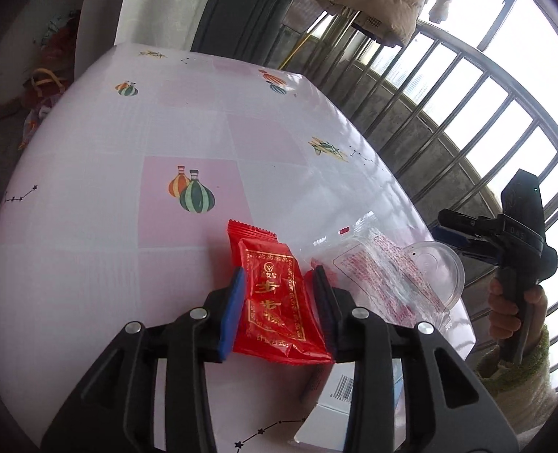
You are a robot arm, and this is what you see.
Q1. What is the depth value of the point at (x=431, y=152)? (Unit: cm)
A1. 78.6

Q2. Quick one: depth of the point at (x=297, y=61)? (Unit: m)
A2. 1.313

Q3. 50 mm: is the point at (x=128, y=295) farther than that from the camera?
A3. yep

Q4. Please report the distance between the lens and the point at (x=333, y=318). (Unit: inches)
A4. 3.1

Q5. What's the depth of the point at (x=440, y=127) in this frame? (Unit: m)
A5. 0.673

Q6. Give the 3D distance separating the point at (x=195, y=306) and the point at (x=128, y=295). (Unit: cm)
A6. 4.4

